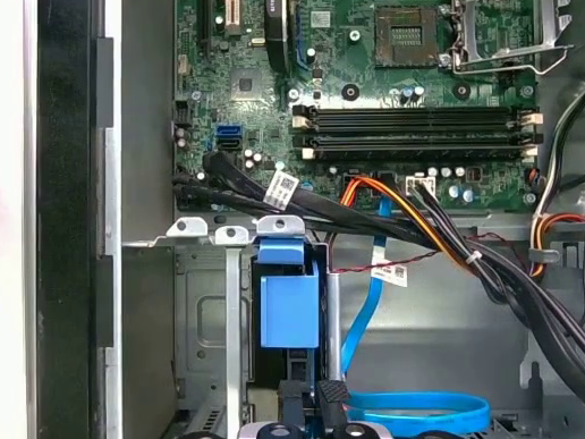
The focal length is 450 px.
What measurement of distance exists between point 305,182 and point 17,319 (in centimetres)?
23.5

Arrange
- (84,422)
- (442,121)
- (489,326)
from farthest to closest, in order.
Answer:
(489,326) → (442,121) → (84,422)

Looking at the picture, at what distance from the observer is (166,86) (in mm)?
290

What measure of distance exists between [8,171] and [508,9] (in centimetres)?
37.3

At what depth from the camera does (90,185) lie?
15.0cm

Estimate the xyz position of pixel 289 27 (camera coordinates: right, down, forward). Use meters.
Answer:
(-0.002, -0.106, 0.251)

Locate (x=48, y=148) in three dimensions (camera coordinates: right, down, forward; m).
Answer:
(-0.082, -0.024, 0.149)

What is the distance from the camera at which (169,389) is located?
291 mm

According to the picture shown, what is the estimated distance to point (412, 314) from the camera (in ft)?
1.047

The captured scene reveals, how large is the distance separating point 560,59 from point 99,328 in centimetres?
30.1

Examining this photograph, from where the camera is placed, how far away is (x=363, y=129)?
296mm

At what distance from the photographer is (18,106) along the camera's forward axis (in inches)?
12.94

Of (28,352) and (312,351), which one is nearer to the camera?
(312,351)

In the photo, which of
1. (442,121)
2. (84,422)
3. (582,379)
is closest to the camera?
(84,422)

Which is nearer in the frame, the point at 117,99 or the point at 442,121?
the point at 117,99

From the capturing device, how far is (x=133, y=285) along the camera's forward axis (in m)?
0.229

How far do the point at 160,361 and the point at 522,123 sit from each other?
0.274 meters

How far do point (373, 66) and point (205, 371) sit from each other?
242 millimetres

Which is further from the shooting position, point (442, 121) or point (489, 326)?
point (489, 326)

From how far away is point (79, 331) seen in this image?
14.7 cm

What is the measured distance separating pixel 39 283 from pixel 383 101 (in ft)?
0.787

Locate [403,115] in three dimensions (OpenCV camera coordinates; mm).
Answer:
(72, -68, 297)

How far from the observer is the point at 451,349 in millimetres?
317
